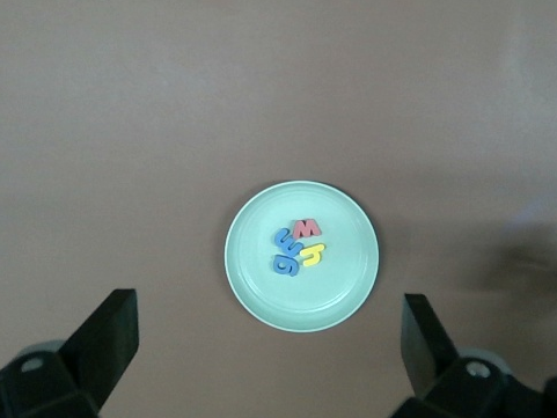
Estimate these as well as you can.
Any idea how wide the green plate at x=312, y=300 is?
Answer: Roughly 19.9 cm.
